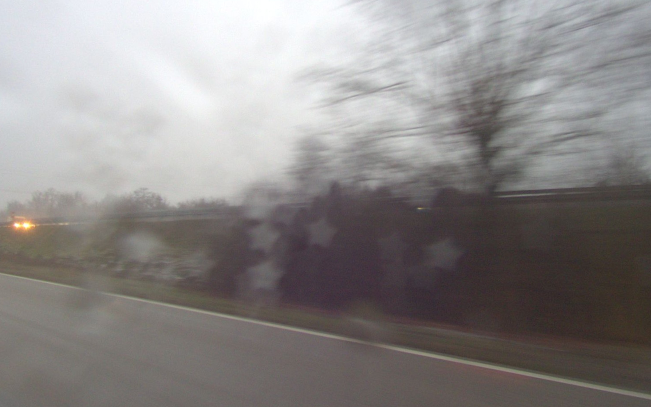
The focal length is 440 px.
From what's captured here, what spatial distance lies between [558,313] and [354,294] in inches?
181

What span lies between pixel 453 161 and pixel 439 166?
485mm

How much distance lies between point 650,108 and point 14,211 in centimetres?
6770

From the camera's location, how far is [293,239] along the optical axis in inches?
546

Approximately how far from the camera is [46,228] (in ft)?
147

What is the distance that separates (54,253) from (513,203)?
128 ft

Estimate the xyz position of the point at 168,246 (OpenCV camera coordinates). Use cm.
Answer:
(-1026, 269, 2818)

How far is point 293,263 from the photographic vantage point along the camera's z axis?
1293cm

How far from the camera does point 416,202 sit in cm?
1365

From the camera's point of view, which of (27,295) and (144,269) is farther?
(144,269)

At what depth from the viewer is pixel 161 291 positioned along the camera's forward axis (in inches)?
561

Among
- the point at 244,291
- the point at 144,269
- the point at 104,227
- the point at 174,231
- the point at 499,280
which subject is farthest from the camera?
the point at 104,227

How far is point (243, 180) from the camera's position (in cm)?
1501

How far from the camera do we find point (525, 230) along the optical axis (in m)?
9.48

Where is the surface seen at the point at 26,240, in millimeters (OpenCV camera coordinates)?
(-31390, 3764, 44045)

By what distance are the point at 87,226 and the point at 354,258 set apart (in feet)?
119

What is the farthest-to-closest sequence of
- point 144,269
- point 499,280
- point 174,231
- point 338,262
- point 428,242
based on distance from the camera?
point 174,231 > point 144,269 > point 338,262 > point 428,242 > point 499,280

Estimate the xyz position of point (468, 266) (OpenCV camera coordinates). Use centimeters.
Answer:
(387, 167, 1230)

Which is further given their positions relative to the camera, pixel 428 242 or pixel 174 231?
pixel 174 231

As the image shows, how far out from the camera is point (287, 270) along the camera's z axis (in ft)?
41.8

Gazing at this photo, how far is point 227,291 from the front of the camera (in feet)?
45.6

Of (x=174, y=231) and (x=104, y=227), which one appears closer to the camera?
(x=174, y=231)

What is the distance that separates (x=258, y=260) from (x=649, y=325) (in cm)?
1027
